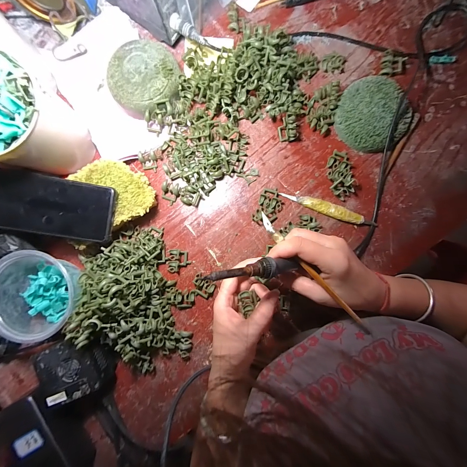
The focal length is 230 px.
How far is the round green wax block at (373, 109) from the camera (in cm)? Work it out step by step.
Edge pixels: (334, 116), (412, 116)
True size parallel to the image plane ~ 11.7 cm
Size in the image = 412 - 334 = 78 px
Distance from the camera = focal length * true size / size in the image = 230 * 11.7 / 78 = 34.5 cm
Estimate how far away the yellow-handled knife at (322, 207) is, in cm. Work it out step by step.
Edge pixels: (279, 192), (375, 225)
True size parallel to the image plane ~ 15.2 cm
Size in the image = sqrt((375 - 279)**2 + (225 - 192)**2) = 102 px
Distance from the camera = focal length * true size / size in the image = 230 * 15.2 / 102 = 34.3 cm
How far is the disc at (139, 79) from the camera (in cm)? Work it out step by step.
Edge pixels: (111, 94), (173, 54)
True size parallel to the image plane ~ 10.8 cm
Size in the image = sqrt((173 - 111)**2 + (94 - 54)**2) = 74 px
Distance from the camera = focal length * true size / size in the image = 230 * 10.8 / 74 = 33.6 cm
